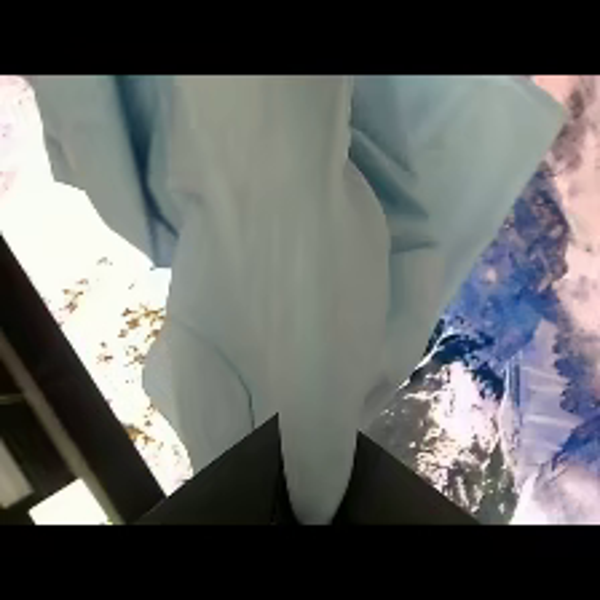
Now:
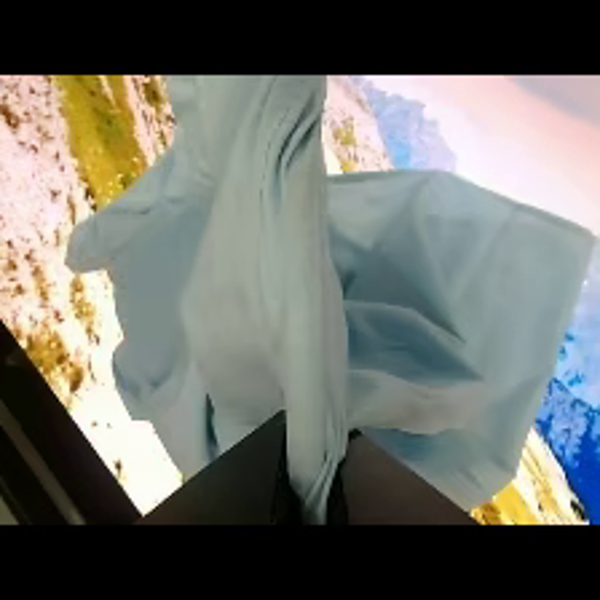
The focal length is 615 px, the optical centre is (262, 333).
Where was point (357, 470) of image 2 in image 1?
on the gripper
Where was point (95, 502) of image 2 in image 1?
[14, 309]
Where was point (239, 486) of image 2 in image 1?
on the gripper
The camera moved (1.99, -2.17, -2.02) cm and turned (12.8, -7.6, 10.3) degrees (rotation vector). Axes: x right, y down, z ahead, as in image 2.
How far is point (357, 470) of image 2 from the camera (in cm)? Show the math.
In image 1: it moves with the camera, so can't triangulate
Estimated depth ≈ 13.1 cm
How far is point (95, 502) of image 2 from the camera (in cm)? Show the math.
In image 1: (14, 309)
Lens distortion: small
With the camera's turn undone = (14, 309) rotated by (-12.8, 7.6, -10.3) degrees = (112, 482)
Parallax in y = 482 − 502 = -20 px
Pixels from centre = 482 − 333 = 149 px
Depth = (focal length × move down − pixels from centre × move ahead) / parallax = (615 × (-2.17) − 149 × (-2.02)) / (-20) = (-1334.55 − (-300.98)) / (-20) = -1033.57 / (-20) = 51.7 cm
